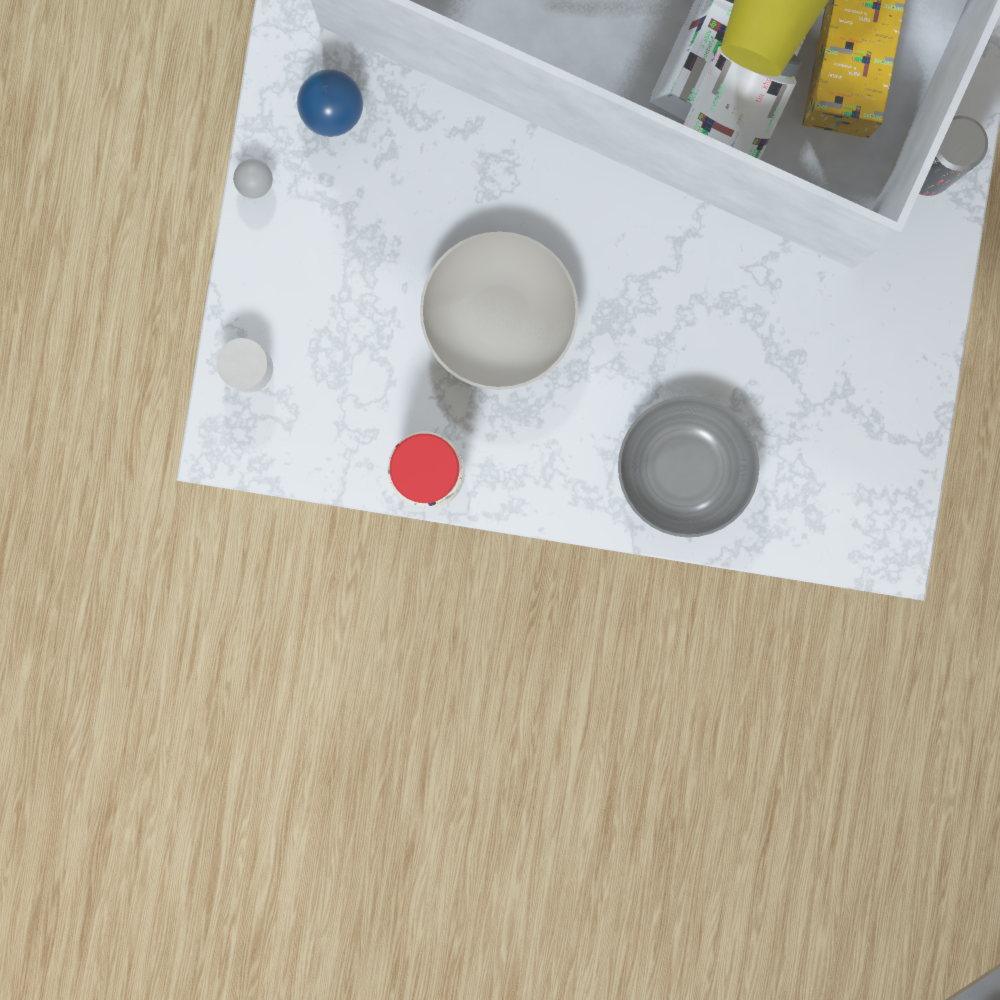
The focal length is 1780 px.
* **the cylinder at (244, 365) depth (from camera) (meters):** 1.77
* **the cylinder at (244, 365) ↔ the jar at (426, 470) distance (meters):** 0.23
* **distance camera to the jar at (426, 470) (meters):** 1.67
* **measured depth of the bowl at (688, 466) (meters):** 1.81
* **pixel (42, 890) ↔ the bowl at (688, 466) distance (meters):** 1.42
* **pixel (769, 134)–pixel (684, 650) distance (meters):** 1.17
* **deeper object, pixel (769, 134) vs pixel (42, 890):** pixel (42, 890)
